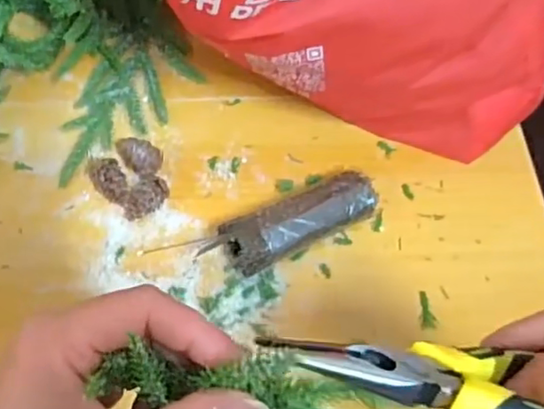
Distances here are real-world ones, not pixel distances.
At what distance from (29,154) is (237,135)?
0.517ft

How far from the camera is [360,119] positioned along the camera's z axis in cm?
46.8

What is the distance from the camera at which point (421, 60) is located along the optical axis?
416 mm

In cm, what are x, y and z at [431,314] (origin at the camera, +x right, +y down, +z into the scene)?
(10.1, 7.4, 43.8)

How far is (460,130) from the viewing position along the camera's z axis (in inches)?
18.49

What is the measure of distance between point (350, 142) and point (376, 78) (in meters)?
0.073

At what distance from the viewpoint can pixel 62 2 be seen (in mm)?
392

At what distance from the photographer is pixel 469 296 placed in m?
0.448

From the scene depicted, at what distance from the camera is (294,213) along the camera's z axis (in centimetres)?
41.5

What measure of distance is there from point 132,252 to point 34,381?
9.00 inches

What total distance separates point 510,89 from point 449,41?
0.078 m

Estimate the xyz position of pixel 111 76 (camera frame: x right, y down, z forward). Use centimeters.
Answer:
(-12.8, -10.1, 45.3)

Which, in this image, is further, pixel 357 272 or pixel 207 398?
pixel 357 272

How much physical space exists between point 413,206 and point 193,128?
17.1 cm

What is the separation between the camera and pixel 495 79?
1.479ft

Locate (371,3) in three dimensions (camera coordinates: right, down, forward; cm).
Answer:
(5.4, -12.0, 37.5)

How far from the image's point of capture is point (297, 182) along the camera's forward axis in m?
0.458

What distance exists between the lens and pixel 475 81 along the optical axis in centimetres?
44.3

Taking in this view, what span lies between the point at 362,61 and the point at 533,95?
6.10 inches
